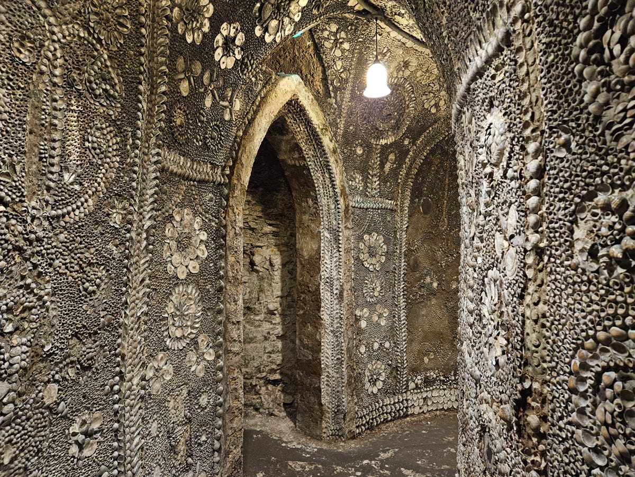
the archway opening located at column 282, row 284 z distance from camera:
3.51 metres
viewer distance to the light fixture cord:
2.68 metres
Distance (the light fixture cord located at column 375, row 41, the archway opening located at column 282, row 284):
1.63 metres
